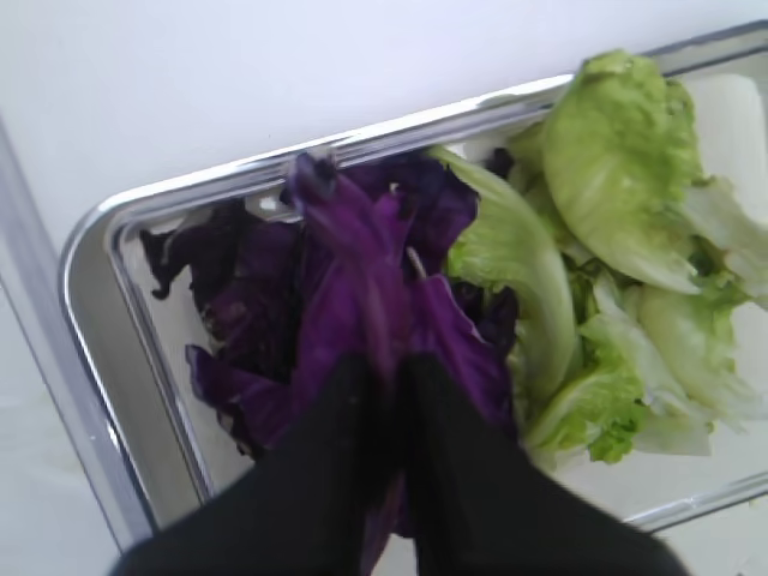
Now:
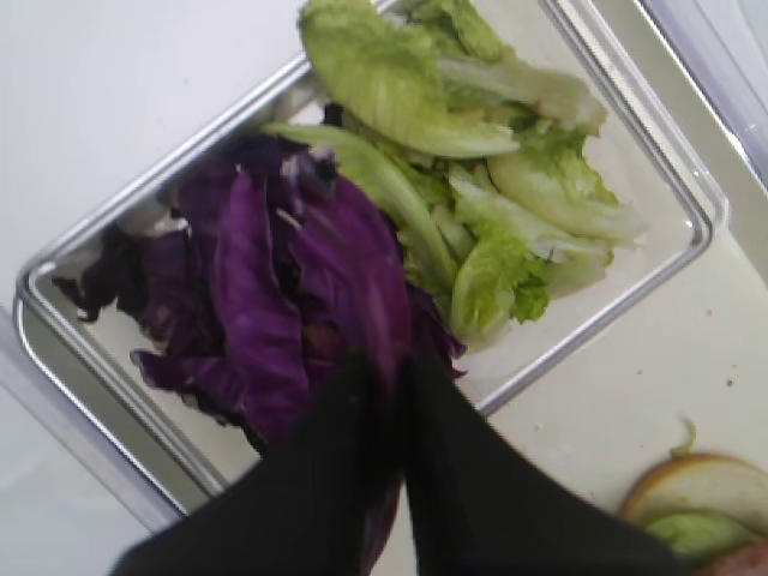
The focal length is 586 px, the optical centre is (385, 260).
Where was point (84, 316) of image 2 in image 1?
[157, 288]
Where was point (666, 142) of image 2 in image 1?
out of view
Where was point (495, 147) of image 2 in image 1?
[673, 282]
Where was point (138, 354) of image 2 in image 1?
[195, 351]
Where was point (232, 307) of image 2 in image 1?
[318, 336]
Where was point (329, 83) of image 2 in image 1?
[553, 148]
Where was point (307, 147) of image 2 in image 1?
[474, 195]
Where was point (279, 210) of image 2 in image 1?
[410, 250]
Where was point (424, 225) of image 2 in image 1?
[561, 330]
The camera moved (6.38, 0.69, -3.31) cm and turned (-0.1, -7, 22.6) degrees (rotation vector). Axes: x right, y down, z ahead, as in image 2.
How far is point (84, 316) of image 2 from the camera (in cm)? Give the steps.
In image 1: (157, 288)
Lens distortion: small
Corrected for the turn = (157, 288) rotated by (0.1, 7, -22.6) degrees = (261, 355)
Shift in x = 261 - 84 = 177 px
Pixels from centre = 261 - 385 = -124 px
Depth = (focal length * move right - pixels from centre * move ahead) / shift = (586 * 6.38 - (-124) * (-3.31)) / 177 = (3738.68 - 410.44) / 177 = 3328.24 / 177 = 18.8 cm
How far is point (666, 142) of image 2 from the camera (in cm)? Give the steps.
In image 1: out of view, so can't triangulate
Estimated depth ≈ 24.1 cm
